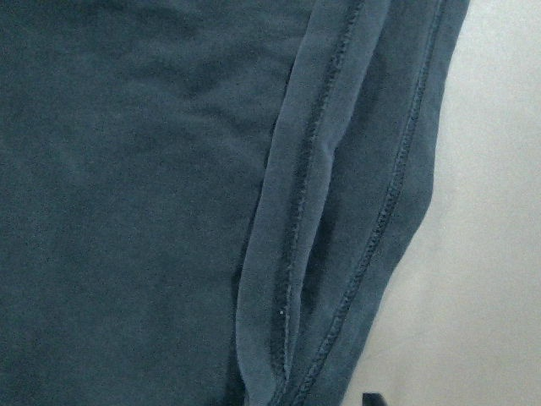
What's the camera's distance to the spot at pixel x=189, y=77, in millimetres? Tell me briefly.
Depth: 173 mm.
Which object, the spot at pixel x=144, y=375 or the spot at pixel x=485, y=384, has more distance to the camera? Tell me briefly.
The spot at pixel x=485, y=384 is deeper.
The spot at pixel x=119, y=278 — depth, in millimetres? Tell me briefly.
Looks like 158 mm.
